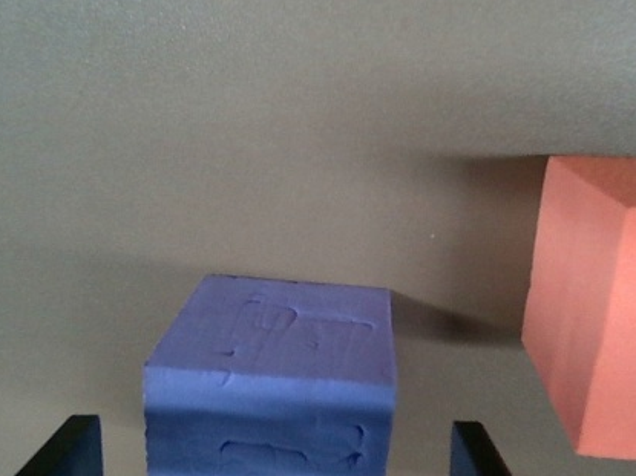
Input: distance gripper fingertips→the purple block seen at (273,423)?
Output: 2.4 centimetres
